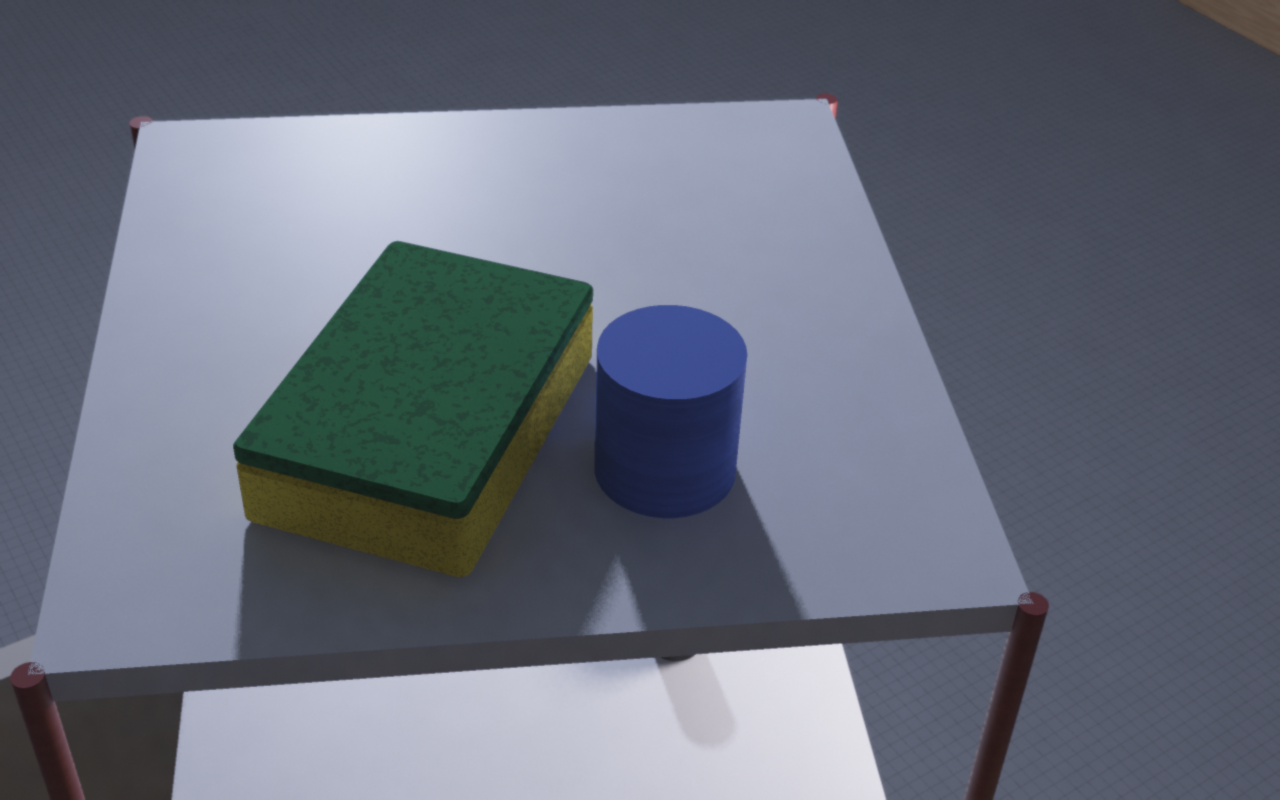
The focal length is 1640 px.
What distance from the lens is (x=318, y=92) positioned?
9.829ft

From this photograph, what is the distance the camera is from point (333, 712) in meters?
0.635

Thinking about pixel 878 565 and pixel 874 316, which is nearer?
pixel 878 565

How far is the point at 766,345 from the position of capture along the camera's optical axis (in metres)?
0.525

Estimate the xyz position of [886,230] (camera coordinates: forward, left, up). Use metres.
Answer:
(2.718, -0.410, 0.282)

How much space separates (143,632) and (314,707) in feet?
0.723

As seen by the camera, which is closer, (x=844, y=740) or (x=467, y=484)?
(x=467, y=484)

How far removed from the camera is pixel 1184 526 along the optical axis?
2.205 meters

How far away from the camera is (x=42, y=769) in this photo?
43.2 centimetres

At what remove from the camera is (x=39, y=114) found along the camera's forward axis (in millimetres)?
2905

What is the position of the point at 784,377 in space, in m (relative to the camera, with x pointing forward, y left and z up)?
(0.513, -0.045, 0.007)

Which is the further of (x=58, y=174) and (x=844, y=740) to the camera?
(x=58, y=174)

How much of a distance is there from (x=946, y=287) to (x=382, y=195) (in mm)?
2103

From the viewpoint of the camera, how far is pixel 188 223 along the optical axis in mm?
566

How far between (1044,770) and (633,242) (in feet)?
4.871

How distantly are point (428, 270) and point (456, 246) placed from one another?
0.202 feet

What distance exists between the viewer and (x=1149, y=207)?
110.15 inches
